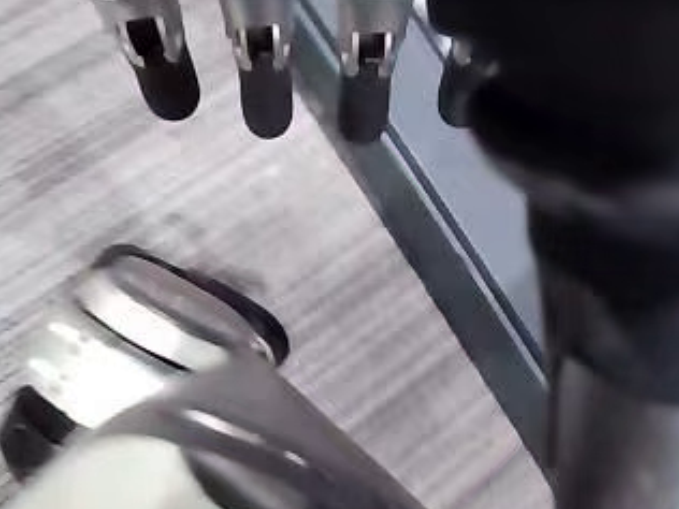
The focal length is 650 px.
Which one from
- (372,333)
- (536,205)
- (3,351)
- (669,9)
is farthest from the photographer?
(372,333)

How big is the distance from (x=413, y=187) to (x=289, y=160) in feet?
0.493

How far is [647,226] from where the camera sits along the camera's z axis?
6.8cm

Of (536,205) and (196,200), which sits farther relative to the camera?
(196,200)

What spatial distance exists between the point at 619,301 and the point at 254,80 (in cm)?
12.2

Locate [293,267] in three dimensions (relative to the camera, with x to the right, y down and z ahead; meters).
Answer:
(-0.042, 0.012, 0.585)

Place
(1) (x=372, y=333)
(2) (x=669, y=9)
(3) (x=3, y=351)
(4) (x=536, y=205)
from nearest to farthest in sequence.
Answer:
1. (2) (x=669, y=9)
2. (4) (x=536, y=205)
3. (3) (x=3, y=351)
4. (1) (x=372, y=333)

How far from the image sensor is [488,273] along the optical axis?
1.604ft

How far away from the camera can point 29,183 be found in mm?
547

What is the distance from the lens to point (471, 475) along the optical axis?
0.593 metres

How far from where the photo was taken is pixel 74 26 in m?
0.570

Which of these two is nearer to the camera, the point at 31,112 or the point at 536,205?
the point at 536,205

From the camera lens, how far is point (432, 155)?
19.23 inches

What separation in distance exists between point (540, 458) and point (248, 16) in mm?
556

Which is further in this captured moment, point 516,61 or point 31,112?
point 31,112

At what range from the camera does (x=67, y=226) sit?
1.800 feet

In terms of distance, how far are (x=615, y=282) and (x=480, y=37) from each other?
3.1 cm

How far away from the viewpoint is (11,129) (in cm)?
54.9

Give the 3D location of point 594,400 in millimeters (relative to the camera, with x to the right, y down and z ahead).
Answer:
(34, 20, 86)

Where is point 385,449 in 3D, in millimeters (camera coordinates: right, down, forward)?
(42, 177, 580)

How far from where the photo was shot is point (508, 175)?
7.6cm

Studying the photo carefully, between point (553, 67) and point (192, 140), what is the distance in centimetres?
54.5

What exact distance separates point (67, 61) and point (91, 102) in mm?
40
